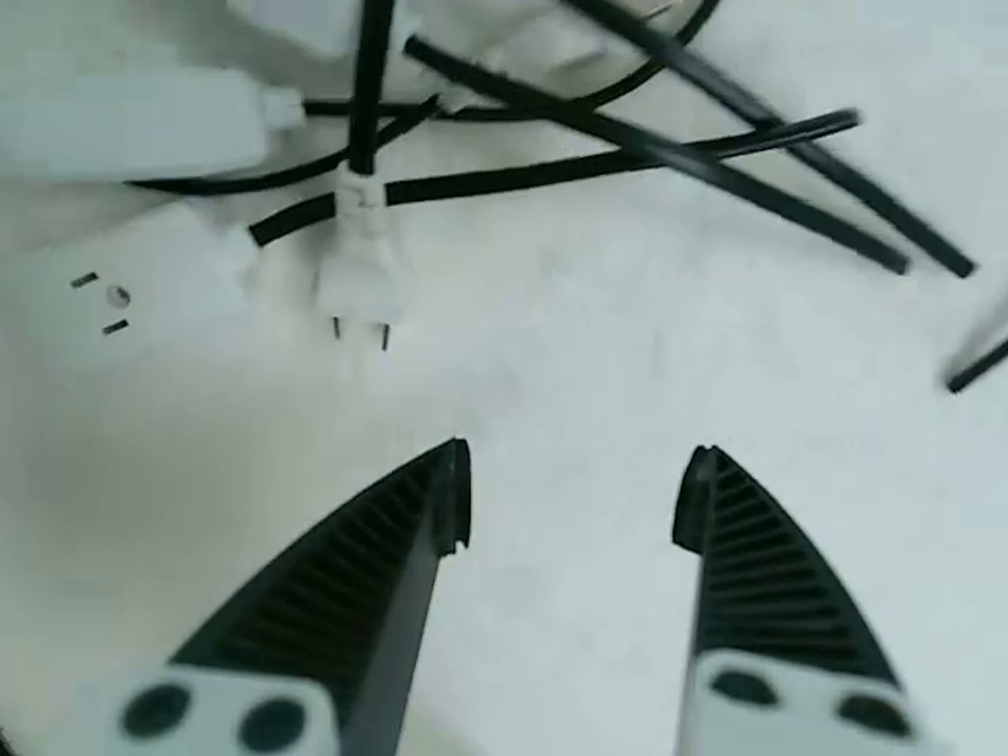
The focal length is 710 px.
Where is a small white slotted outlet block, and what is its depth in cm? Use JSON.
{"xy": [106, 298], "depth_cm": 16.0}
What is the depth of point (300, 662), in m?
0.082
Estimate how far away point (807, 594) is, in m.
0.092
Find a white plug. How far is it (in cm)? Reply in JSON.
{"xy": [180, 122], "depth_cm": 13.9}
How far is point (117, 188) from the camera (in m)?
0.172
